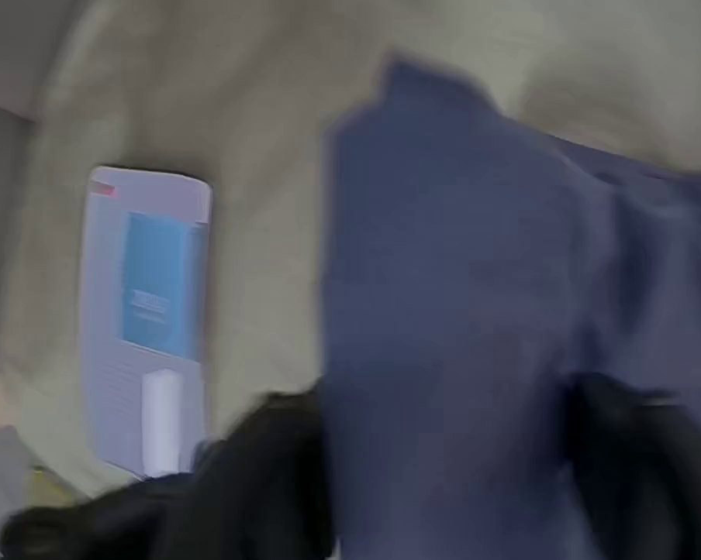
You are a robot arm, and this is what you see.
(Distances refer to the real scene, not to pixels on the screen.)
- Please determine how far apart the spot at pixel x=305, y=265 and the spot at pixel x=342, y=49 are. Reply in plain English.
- The segment joining the spot at pixel x=305, y=265 and the spot at pixel x=342, y=49 has a length of 9.8 cm.
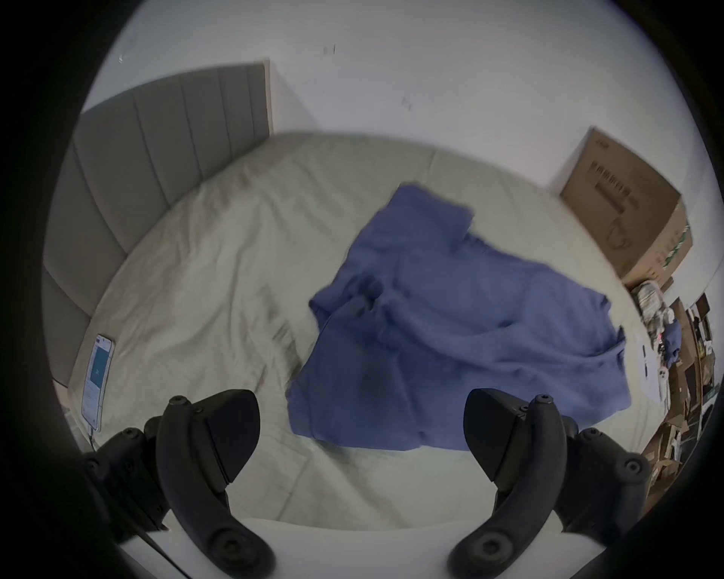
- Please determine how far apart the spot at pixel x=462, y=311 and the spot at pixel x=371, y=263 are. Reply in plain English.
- The segment joining the spot at pixel x=462, y=311 and the spot at pixel x=371, y=263 has a length of 13.5 cm.
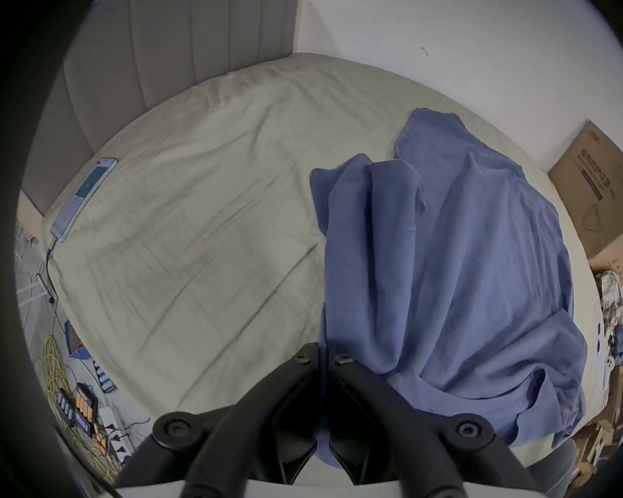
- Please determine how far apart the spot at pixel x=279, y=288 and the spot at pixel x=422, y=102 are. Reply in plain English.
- The segment joining the spot at pixel x=279, y=288 and the spot at pixel x=422, y=102 has a length of 64.1 cm.
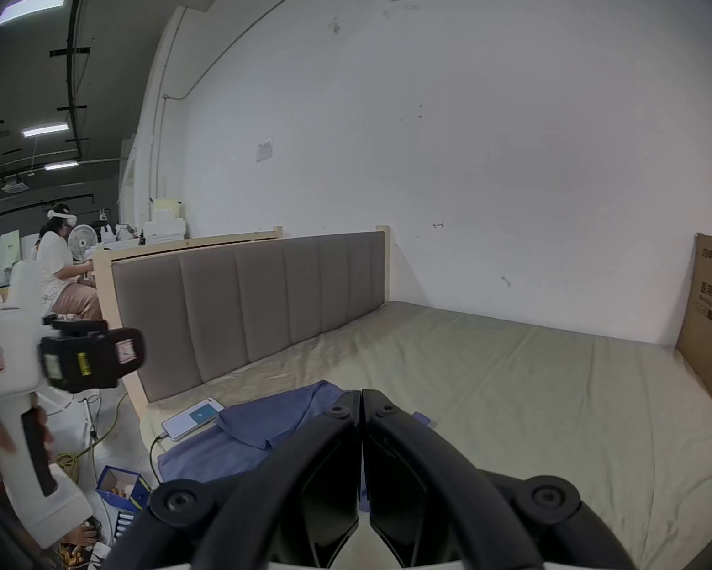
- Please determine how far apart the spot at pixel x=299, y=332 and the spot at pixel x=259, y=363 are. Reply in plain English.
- The segment joining the spot at pixel x=299, y=332 and the spot at pixel x=259, y=363 has a length of 17.2 cm.
